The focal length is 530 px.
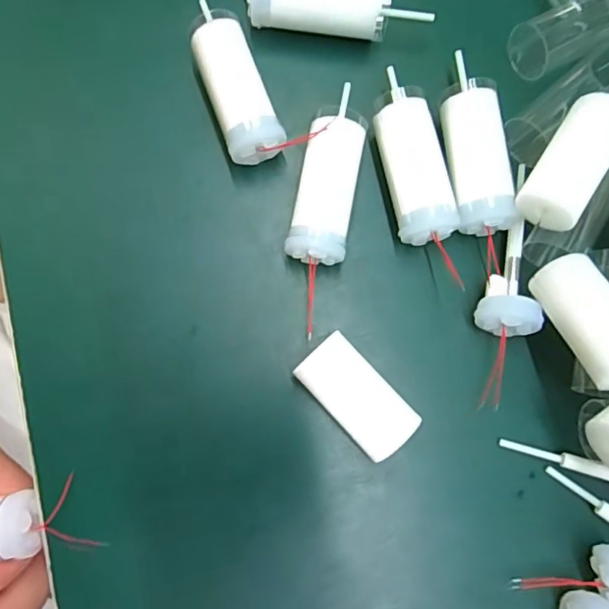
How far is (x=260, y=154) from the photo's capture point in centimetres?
19.4

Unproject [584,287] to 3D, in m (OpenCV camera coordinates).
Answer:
(0.088, -0.005, 0.167)

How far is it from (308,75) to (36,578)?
0.705 ft

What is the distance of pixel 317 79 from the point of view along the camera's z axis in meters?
0.216

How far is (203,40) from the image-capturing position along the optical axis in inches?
7.47

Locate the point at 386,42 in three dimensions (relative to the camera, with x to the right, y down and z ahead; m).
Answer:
(0.032, -0.102, 0.208)

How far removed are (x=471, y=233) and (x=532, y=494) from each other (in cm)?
9.2

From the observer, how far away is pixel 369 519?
0.177 metres

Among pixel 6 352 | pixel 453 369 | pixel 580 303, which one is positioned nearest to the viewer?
pixel 580 303

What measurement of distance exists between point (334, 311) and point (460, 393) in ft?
0.170

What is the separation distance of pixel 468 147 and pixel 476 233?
37 millimetres

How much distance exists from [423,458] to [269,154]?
12.2 centimetres

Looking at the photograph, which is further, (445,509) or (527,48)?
(527,48)

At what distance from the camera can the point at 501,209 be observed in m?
0.180

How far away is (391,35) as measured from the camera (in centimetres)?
20.7

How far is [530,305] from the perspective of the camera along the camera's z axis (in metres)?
0.173

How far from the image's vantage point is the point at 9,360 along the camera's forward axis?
0.347 metres

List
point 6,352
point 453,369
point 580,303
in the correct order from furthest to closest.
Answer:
point 6,352 > point 453,369 > point 580,303

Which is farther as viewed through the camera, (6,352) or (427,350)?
(6,352)

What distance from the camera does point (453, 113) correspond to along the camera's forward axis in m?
0.195

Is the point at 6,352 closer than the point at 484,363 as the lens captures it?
No

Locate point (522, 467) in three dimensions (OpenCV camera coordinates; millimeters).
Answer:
(75, 56, 182)

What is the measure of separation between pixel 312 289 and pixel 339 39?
100 mm
